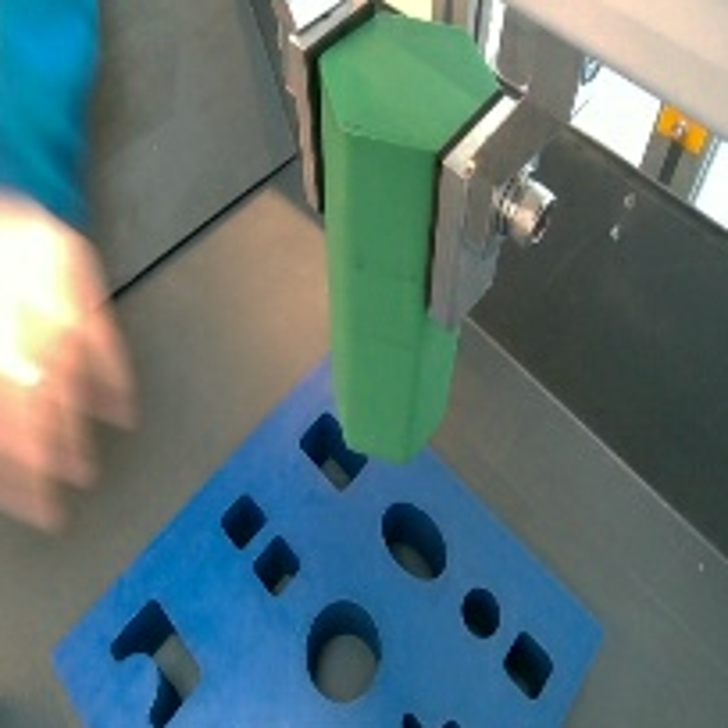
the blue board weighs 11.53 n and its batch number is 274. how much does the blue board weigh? the blue board weighs 11.53 n.
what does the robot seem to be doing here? fitting a shape into a matching hole
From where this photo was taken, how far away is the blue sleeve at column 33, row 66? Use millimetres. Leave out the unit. 414
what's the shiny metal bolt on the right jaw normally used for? fastening parts together
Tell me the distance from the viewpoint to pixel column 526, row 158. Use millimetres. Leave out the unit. 109
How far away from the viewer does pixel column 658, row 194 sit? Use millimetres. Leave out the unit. 347
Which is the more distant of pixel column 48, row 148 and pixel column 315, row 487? pixel column 48, row 148
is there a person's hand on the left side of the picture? yes, there's a blurry hand on the left.
